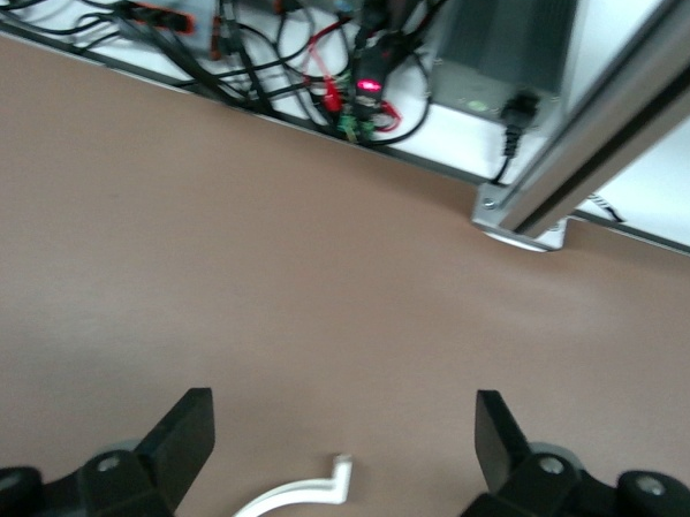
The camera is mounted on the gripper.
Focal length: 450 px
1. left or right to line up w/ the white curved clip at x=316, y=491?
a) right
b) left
b
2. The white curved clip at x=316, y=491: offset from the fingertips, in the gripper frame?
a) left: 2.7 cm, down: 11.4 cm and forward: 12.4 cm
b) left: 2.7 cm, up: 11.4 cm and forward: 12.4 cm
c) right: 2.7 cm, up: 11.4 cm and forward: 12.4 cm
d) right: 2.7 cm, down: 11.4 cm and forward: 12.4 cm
a
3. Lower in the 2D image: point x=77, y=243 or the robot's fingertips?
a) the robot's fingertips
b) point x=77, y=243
a
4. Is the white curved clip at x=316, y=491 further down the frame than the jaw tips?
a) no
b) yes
b
